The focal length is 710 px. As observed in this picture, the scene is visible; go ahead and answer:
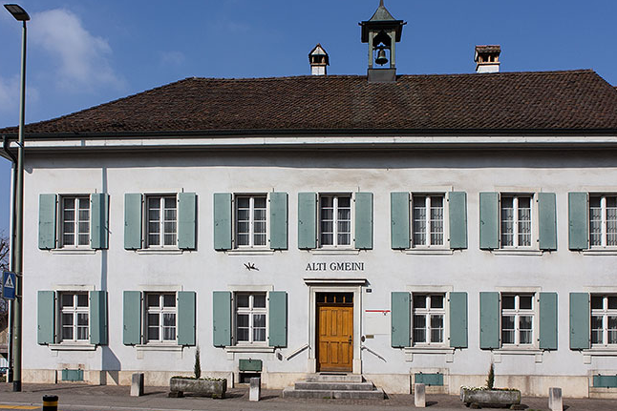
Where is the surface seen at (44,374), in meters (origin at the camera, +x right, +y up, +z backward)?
(-7.22, -4.62, -19.72)

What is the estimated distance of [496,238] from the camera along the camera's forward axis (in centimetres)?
1891

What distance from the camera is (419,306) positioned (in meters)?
19.2

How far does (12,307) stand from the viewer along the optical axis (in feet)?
64.9

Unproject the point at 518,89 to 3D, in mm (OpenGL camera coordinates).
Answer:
(6640, 3690, -22334)

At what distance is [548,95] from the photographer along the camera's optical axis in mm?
21503

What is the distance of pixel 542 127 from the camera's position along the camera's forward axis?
18.7 meters

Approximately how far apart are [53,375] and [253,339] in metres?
5.56

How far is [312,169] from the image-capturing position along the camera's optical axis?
1950 cm

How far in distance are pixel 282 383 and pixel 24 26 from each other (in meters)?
11.3

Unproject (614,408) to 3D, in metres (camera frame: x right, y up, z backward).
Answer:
(7.30, -4.85, -16.99)

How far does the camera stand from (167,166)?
19856 mm

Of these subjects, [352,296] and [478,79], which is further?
[478,79]

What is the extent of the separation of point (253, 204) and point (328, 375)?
502 centimetres

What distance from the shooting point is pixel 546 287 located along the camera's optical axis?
18.9m

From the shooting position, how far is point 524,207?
19.4 metres

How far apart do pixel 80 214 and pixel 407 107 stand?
389 inches

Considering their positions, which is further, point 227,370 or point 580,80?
point 580,80

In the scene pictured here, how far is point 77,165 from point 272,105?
5.91 meters

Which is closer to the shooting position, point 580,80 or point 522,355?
point 522,355

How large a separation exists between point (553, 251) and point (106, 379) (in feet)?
41.0
